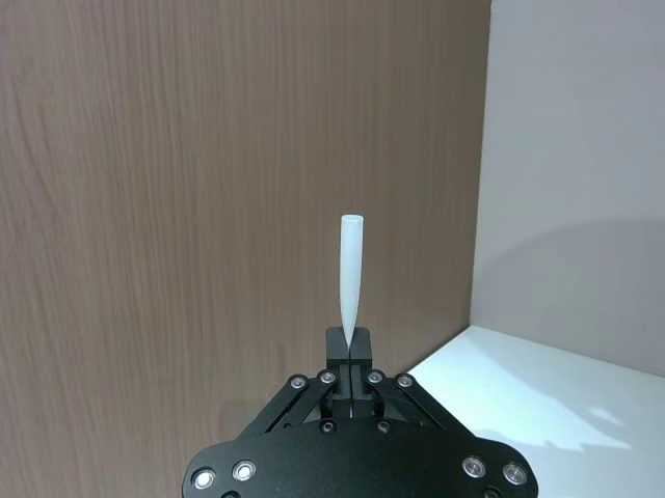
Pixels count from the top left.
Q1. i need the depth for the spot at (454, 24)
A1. The z-distance from the camera to the spot at (454, 24) is 59.2 cm.

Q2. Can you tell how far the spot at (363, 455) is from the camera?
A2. From the viewpoint of this photo, the spot at (363, 455) is 12.6 cm away.

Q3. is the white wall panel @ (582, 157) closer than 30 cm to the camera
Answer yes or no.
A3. No.

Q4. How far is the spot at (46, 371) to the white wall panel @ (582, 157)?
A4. The direct distance between the spot at (46, 371) and the white wall panel @ (582, 157) works out to 71.4 cm.

